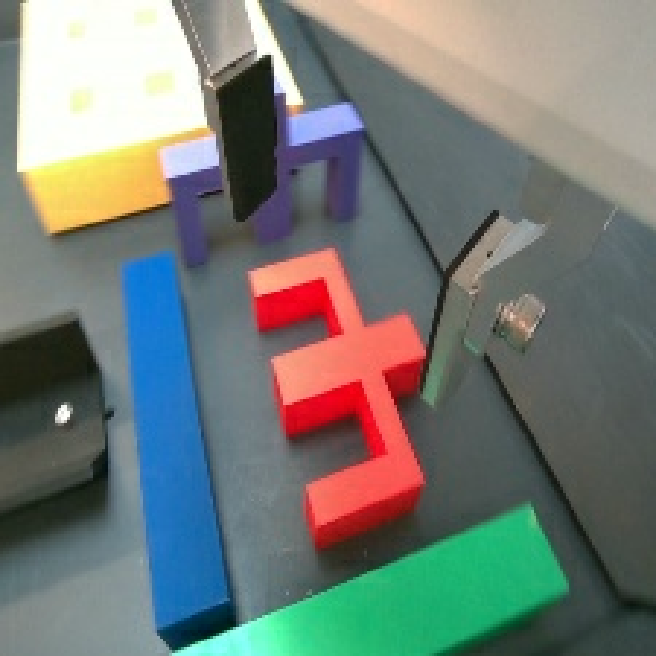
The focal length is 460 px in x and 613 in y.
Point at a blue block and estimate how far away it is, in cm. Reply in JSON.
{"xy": [193, 599], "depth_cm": 22.9}
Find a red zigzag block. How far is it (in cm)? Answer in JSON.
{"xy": [360, 368], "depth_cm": 30.4}
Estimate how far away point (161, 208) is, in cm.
41.6
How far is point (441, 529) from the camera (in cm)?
28.8
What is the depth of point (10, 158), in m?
0.44
